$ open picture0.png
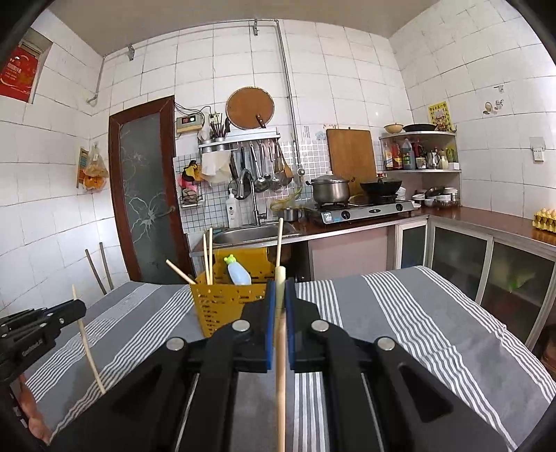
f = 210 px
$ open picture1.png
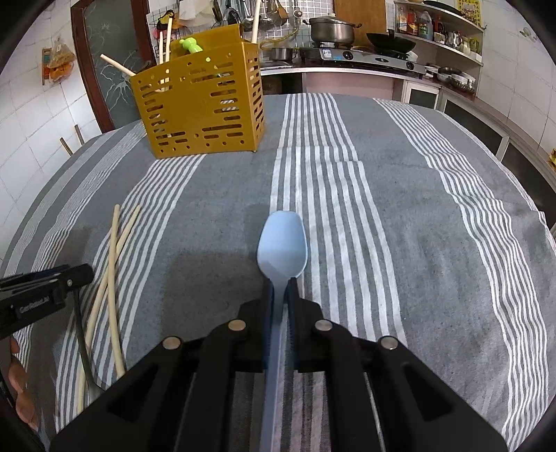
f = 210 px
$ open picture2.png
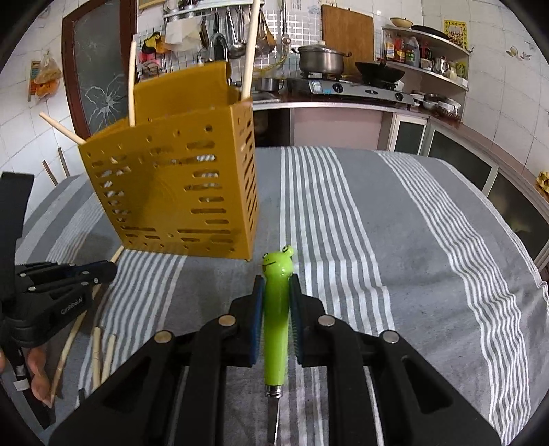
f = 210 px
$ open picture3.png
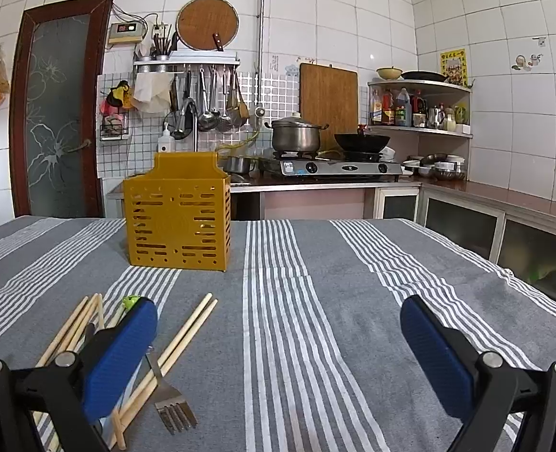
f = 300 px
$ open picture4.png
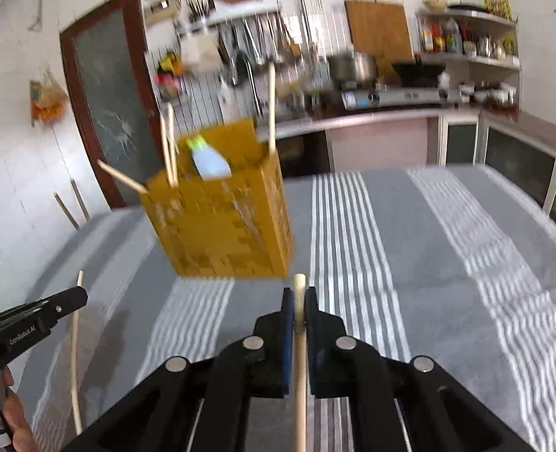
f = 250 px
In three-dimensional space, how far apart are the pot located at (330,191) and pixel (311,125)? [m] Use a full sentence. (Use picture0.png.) The distance separating the pot located at (330,191) and pixel (311,125) is roughly 0.66 meters.
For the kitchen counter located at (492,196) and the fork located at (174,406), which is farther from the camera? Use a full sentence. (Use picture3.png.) Ranking the kitchen counter located at (492,196) and the fork located at (174,406) by depth, the farther comes out as the kitchen counter.
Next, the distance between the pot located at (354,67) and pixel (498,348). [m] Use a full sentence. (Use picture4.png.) The 3D distance between the pot located at (354,67) and pixel (498,348) comes to 1.17 meters.
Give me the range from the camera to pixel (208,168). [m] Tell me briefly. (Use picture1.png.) In camera coordinates, pixel (208,168) has a depth of 0.22 meters.
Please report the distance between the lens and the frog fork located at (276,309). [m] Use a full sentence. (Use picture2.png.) The estimated depth of the frog fork located at (276,309) from the camera is 0.10 meters.
